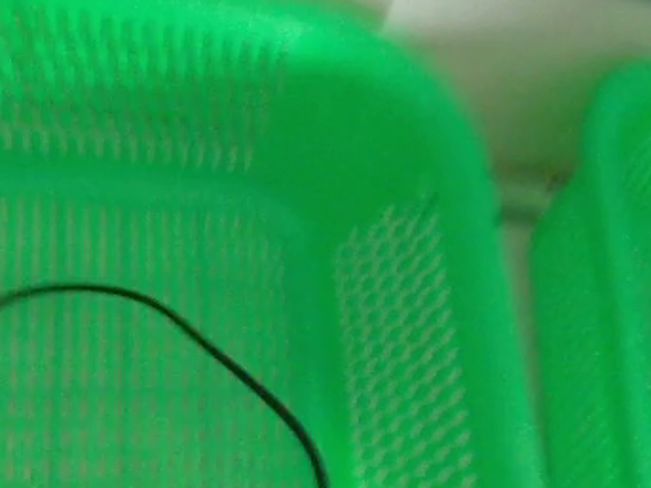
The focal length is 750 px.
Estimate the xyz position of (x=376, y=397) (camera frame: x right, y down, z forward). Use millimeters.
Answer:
(20, 61, 295)

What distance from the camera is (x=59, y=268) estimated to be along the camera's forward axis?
30.0 cm

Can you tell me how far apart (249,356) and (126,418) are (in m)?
0.057

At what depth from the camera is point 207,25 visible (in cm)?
26.4

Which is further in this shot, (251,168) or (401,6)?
(251,168)

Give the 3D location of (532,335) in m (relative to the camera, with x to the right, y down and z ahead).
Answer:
(0.103, 0.046, 0.372)

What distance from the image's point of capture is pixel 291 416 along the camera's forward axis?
309 mm

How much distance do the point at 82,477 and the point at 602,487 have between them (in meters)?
0.195

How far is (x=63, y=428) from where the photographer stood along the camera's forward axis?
0.278m

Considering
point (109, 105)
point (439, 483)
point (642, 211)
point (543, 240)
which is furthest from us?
point (642, 211)

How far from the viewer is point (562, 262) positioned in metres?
0.342

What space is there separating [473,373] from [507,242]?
0.155 m

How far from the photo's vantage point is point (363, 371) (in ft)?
0.993

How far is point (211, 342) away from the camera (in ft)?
1.018

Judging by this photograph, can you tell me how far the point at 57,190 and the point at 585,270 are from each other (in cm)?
22.0

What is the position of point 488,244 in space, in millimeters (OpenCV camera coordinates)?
(58, 0, 270)

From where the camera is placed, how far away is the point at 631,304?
0.286 m

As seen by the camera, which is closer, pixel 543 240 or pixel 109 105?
pixel 109 105

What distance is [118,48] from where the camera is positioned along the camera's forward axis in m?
0.267

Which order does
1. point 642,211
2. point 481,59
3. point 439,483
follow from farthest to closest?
1. point 642,211
2. point 481,59
3. point 439,483

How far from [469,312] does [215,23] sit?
0.135 metres

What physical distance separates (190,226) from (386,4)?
0.405 ft

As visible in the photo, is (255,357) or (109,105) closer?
(109,105)
